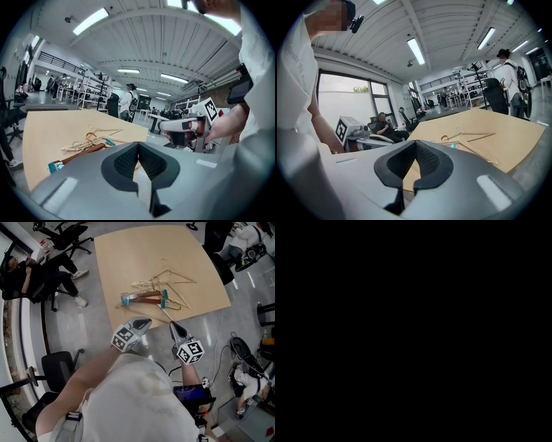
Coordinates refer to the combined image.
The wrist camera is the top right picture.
farther from viewpoint the spot at pixel [383, 54] vs the spot at pixel [396, 102] - The spot at pixel [396, 102]
camera-to-spot at pixel [402, 102] distance - 2.75 m
the spot at pixel [385, 73] to the spot at pixel [453, 133] depth separation - 1.96 m
